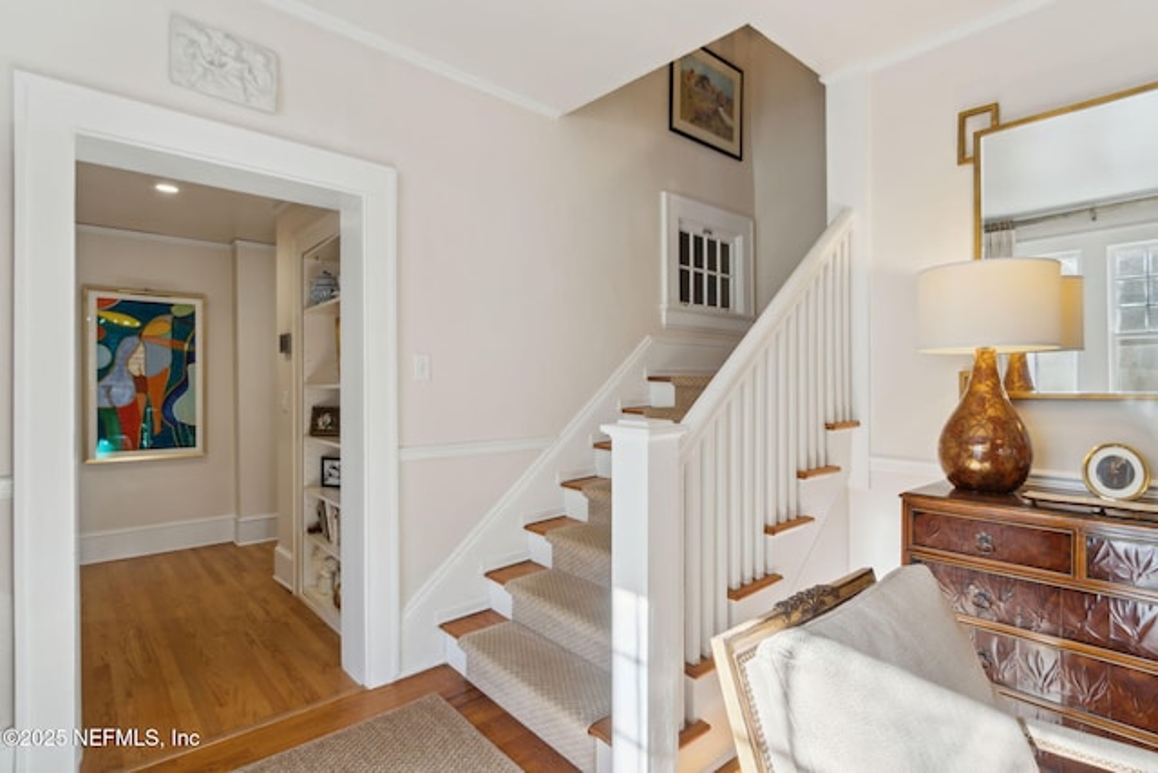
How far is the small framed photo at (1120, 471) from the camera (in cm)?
166.8
